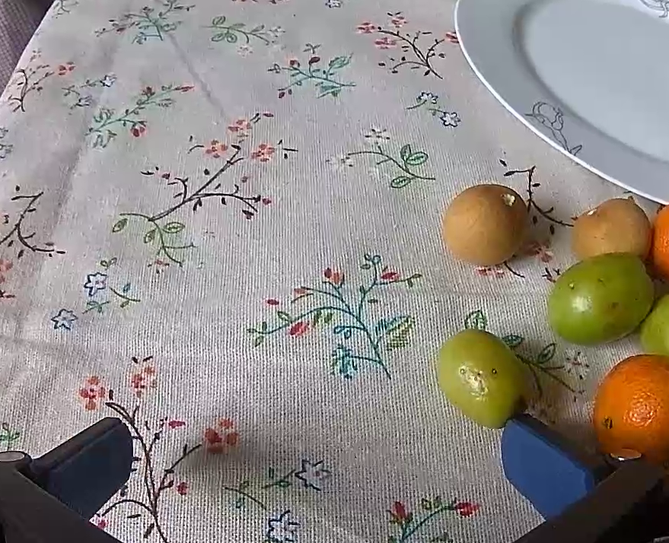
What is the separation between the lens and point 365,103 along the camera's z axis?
0.786ft

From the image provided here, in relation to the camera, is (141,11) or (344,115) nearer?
(344,115)

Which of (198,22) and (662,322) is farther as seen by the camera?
(198,22)

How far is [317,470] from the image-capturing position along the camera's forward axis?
15.5 cm

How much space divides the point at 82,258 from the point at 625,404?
18.8cm

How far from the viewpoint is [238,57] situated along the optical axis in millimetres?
264

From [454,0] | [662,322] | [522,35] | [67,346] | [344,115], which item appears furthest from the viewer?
[454,0]

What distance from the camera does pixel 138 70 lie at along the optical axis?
0.861 feet

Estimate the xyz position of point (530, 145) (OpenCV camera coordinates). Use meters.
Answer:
(0.082, -0.053, 0.222)

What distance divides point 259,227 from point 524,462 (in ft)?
0.405

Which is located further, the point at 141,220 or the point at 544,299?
the point at 141,220

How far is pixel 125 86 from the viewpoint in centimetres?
25.6

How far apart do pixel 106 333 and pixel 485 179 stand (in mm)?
151

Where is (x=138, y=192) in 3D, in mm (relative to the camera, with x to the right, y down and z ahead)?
(-78, -32, 217)

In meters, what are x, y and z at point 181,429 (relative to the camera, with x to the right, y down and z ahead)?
(-0.046, 0.048, 0.163)

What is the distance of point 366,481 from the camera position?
0.502 ft

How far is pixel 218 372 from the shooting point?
17.3 cm

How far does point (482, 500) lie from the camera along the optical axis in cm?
14.8

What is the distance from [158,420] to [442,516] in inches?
3.52

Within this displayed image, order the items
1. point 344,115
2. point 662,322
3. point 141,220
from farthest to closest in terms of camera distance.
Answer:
1. point 344,115
2. point 141,220
3. point 662,322

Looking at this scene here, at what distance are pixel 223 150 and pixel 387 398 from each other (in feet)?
0.404

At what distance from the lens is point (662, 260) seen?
0.576 ft

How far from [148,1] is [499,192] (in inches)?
9.66
